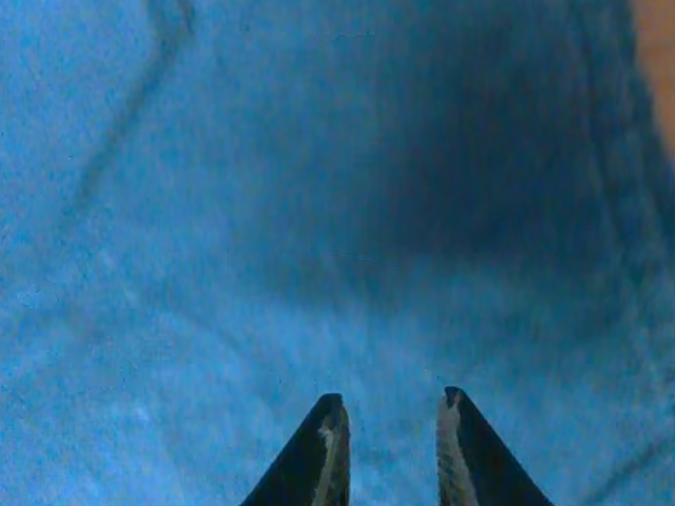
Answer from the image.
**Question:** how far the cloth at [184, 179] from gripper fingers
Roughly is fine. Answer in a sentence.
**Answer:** I'd put it at 11 cm.

